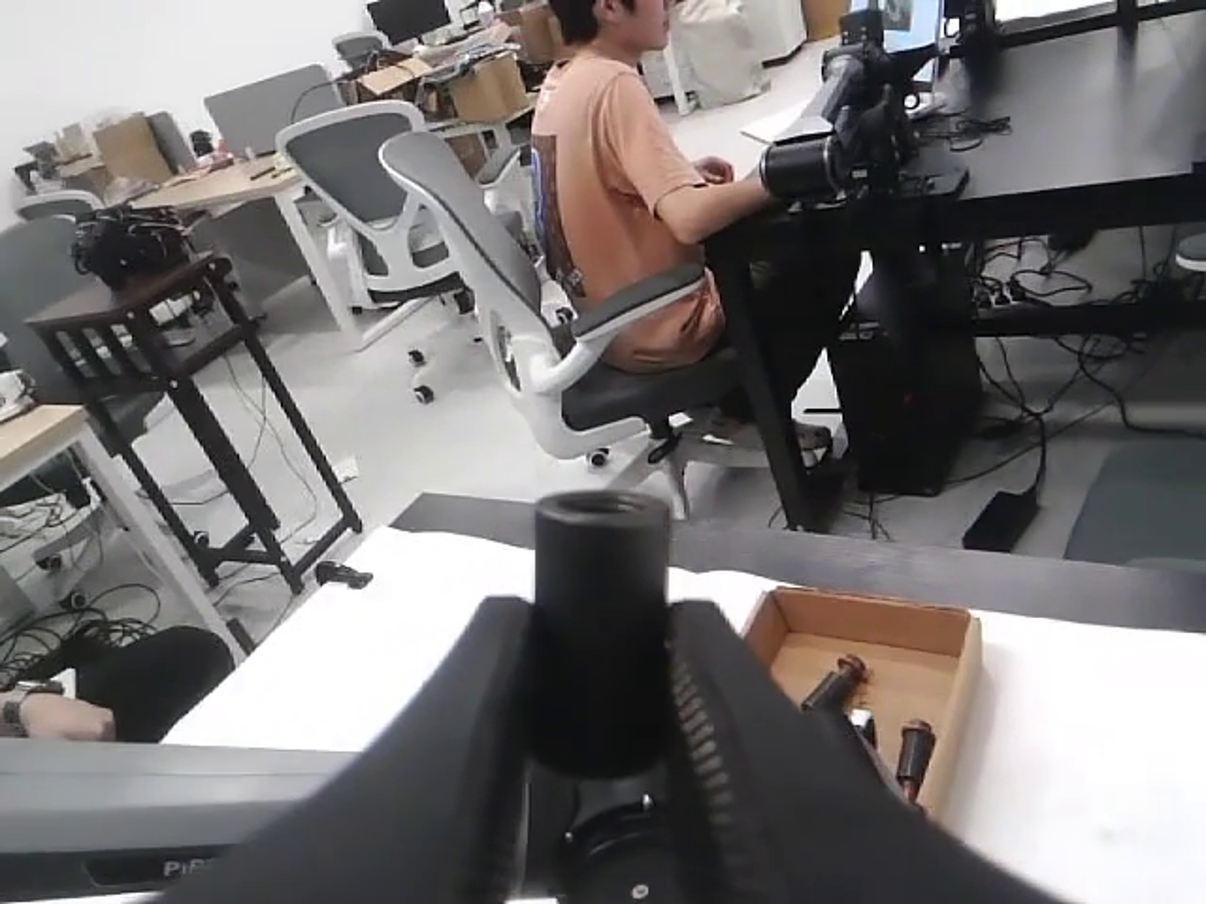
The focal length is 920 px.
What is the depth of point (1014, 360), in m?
2.186
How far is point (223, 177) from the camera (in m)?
4.043
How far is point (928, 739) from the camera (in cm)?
57.9
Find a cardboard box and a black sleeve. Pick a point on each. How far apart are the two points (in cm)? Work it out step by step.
Cardboard box: pixel (943, 650), depth: about 64.4 cm
Black sleeve: pixel (600, 603), depth: about 11.3 cm
Difference across the image: about 27.5 cm
Depth difference = 64.4 - 11.3 = 53.1 cm
Straight-line distance = sqrt(difference across the image^2 + depth difference^2) = sqrt(27.5^2 + 53.1^2) = 59.8 cm
